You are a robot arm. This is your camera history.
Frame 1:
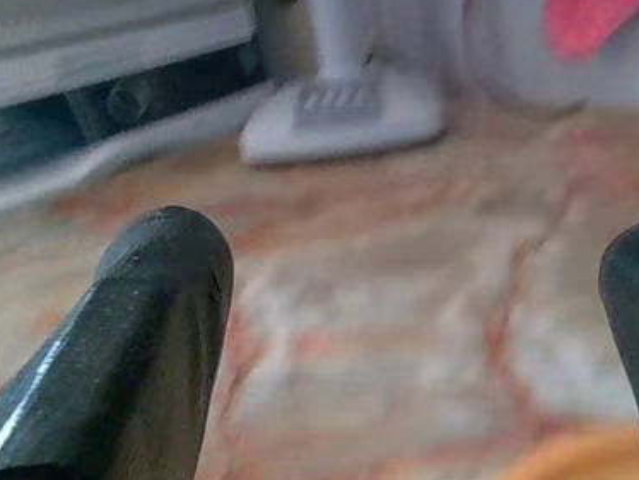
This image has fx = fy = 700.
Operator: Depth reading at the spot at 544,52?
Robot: 0.792 meters
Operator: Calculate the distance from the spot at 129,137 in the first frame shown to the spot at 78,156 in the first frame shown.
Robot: 0.065 meters
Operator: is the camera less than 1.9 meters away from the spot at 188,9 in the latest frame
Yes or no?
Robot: yes
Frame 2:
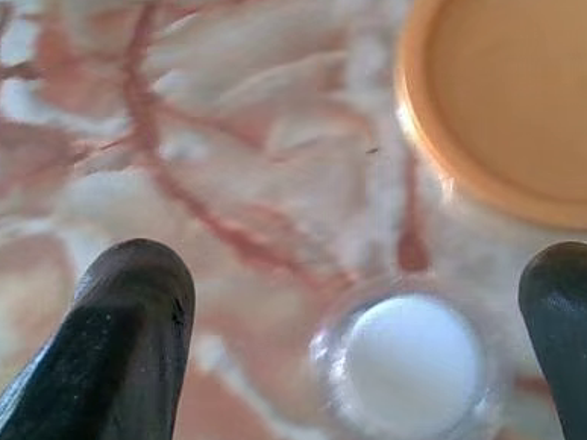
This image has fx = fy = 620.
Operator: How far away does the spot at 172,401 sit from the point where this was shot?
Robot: 0.092 meters
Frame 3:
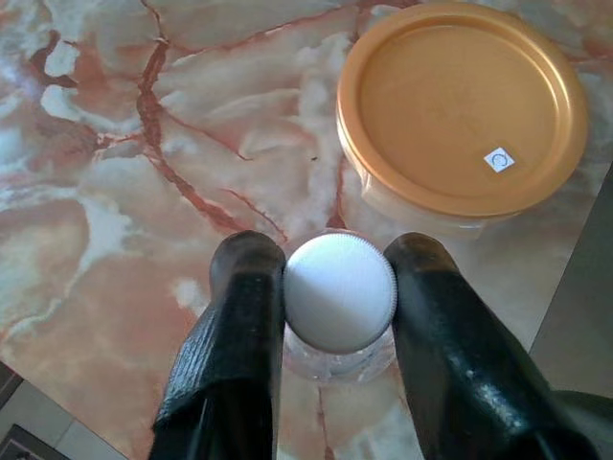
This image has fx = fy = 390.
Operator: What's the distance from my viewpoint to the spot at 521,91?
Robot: 0.180 meters
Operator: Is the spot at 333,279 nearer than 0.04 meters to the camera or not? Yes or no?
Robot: no
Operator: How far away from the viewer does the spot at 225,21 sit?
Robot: 0.251 meters
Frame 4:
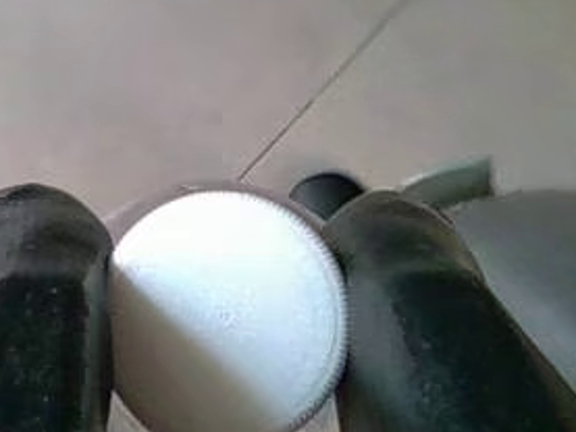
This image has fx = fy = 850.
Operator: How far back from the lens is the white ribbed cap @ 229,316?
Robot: 0.087 meters
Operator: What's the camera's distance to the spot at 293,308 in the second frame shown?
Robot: 0.232 meters
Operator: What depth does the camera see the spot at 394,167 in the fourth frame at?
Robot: 0.614 meters
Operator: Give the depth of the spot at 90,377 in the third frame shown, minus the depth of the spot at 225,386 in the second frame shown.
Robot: -0.039 meters
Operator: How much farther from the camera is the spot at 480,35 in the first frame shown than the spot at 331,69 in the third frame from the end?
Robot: 0.574 meters
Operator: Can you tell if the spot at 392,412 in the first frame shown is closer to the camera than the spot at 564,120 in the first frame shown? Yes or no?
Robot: yes
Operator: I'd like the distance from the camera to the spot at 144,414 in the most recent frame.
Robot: 0.086 meters
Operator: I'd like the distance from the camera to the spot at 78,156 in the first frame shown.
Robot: 0.809 meters
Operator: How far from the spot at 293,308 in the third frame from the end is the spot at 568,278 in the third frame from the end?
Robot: 0.155 meters
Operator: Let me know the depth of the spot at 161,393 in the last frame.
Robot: 0.086 meters
